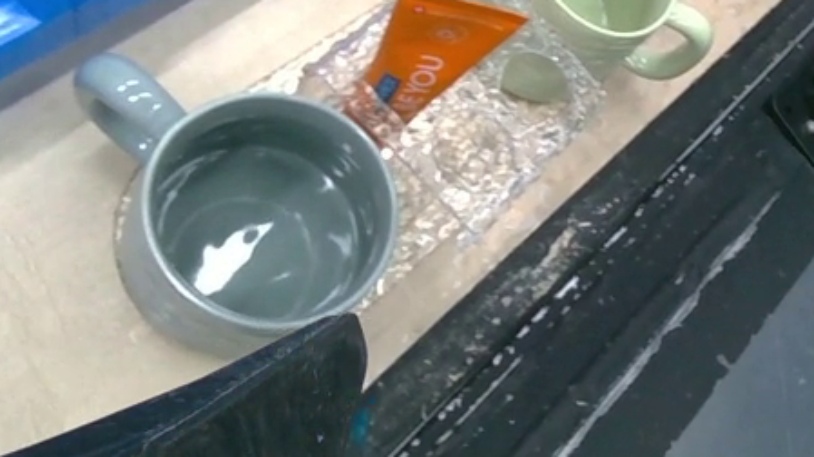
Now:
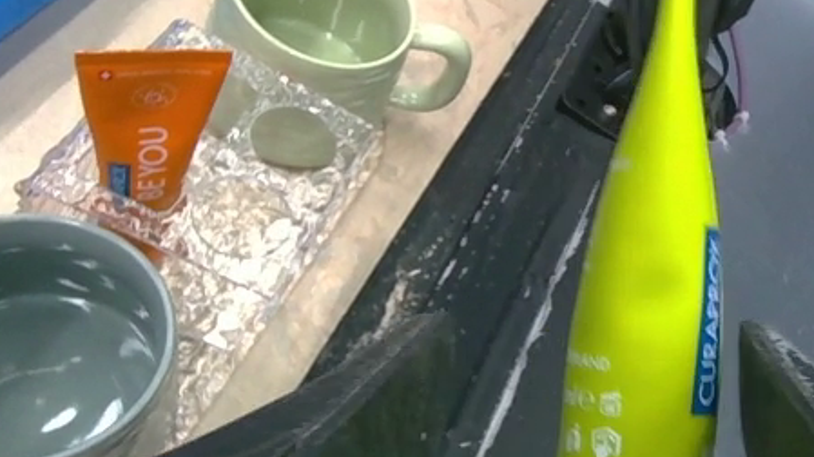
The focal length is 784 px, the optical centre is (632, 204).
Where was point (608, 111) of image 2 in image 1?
[810, 127]
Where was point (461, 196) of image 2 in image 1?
[647, 164]
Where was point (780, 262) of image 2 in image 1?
out of view
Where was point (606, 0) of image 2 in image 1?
out of view
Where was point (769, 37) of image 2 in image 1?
out of view
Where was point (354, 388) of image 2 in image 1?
on the gripper
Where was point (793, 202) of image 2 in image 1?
out of view
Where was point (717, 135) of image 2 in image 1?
out of view
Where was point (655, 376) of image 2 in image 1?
out of view
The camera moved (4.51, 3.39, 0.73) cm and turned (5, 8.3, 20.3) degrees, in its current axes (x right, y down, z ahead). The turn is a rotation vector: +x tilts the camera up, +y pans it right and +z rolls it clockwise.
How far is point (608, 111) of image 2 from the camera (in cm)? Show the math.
Same point in image 1: (810, 127)
Lens distortion: small
With the camera's turn undone = (810, 127) rotated by (-5, -8.3, -20.3) degrees = (670, 159)
Parallax in x = 670 - 608 = 62 px
Pixels from centre = 670 - 632 = 38 px
Depth = (focal length * move right - pixels from centre * move ahead) / parallax = (784 * 4.51 - 38 * 0.73) / 62 = (3535.84 - 27.74) / 62 = 3508.1 / 62 = 56.6 cm
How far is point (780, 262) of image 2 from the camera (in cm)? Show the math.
Same point in image 1: out of view, so can't triangulate
Depth ≈ 59.3 cm
